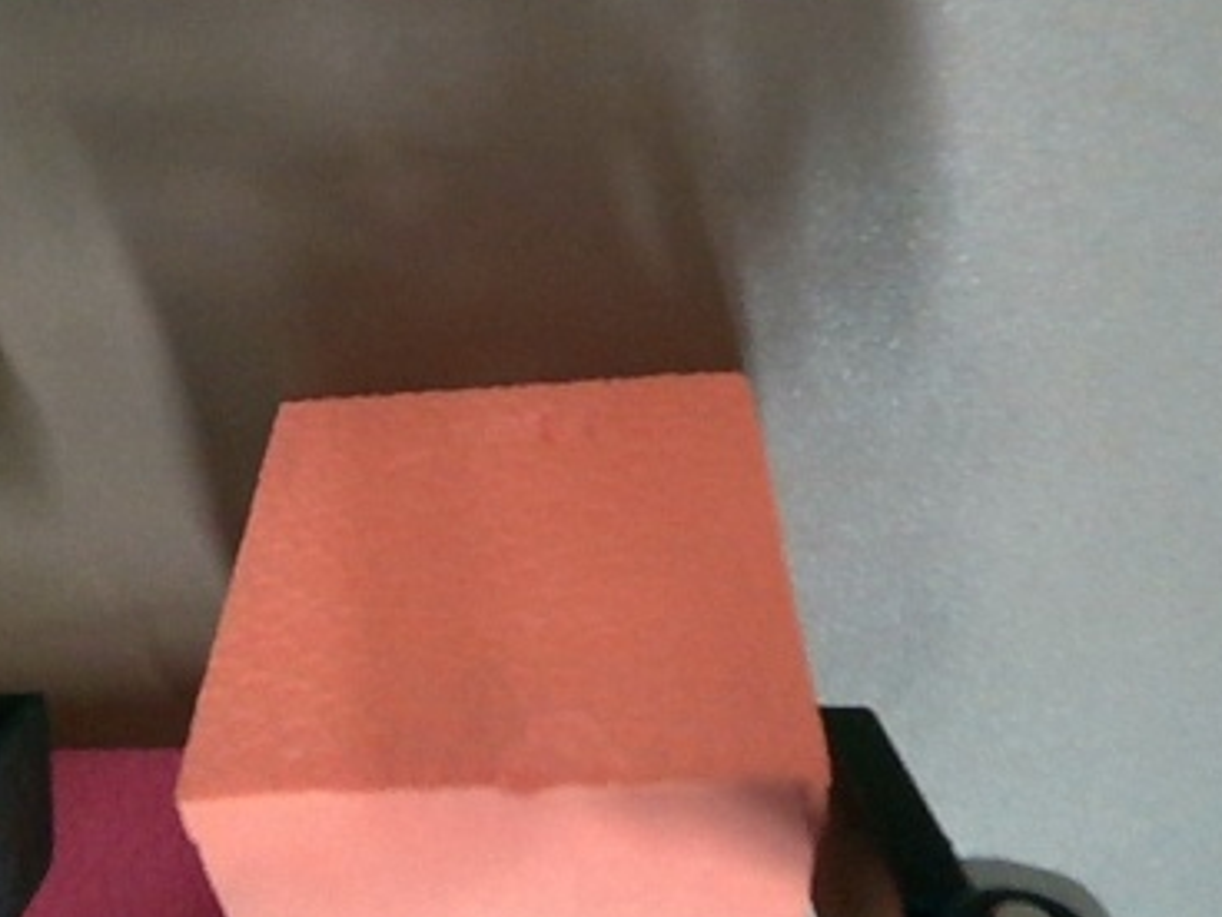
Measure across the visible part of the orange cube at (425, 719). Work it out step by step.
Real size ≈ 5.9 cm
Opposite edges: (194, 719), (818, 719)
Size in the image = 818 - 194 = 624 px
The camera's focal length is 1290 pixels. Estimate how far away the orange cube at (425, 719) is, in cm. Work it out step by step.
Depth = focal length × real size / size in the image = 1290 × 5.9 / 624 = 12.2 cm
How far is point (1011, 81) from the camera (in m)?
0.137
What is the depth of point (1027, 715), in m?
0.193
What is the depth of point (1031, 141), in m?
0.141
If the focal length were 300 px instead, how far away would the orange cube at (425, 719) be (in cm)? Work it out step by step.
Depth = focal length × real size / size in the image = 300 × 5.9 / 624 = 2.8 cm
